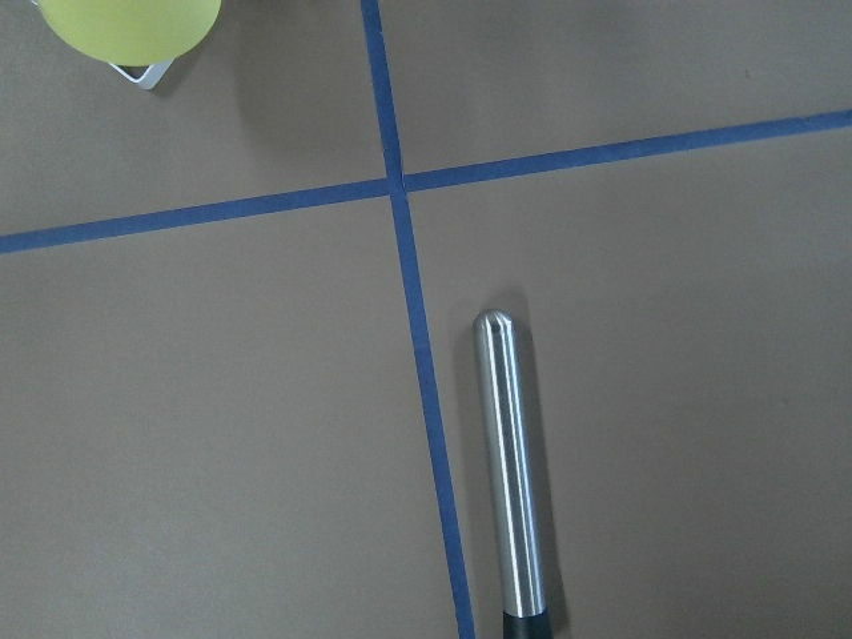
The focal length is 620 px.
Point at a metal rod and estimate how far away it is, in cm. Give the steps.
Position in the image: (493, 326)
Opposite edges: (489, 466), (529, 461)
Size in pixels = sqrt((529 - 489)**2 + (466 - 461)**2) = 40 px
Real size ~ 2.2 cm
Distance = focal length * real size / size in pixels = 620 * 2.2 / 40 = 34.1 cm
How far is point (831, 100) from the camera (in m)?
0.349
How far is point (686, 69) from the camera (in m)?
0.347
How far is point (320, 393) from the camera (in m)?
0.357
